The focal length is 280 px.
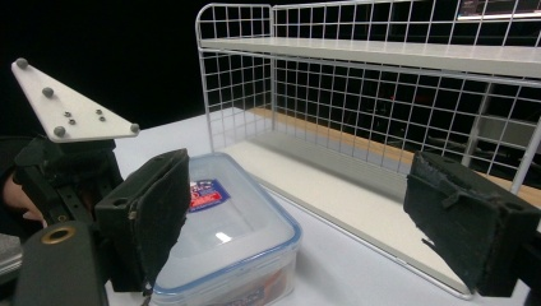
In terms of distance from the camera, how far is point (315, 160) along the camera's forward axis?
1.513ft

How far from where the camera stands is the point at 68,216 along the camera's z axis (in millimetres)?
214

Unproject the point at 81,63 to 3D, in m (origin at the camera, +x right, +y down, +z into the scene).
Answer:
(-0.420, -0.203, 0.613)

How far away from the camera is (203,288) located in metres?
0.18

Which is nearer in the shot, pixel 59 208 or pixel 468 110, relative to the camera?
pixel 59 208

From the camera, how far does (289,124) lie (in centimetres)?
62.7

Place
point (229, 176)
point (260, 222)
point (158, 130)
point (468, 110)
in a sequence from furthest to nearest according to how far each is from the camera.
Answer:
point (158, 130) > point (468, 110) > point (229, 176) > point (260, 222)

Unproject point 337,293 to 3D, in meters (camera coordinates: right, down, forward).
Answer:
(0.062, 0.127, 0.249)

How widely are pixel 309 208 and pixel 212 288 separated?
0.19 meters

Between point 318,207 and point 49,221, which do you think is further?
point 318,207

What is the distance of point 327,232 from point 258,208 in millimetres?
112

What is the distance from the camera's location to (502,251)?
0.06 m

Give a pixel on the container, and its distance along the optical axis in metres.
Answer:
(223, 235), 0.222 metres

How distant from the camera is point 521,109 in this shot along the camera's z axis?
0.33 metres

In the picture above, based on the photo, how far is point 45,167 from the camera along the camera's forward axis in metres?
0.21

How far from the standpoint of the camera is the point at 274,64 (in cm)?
56.4
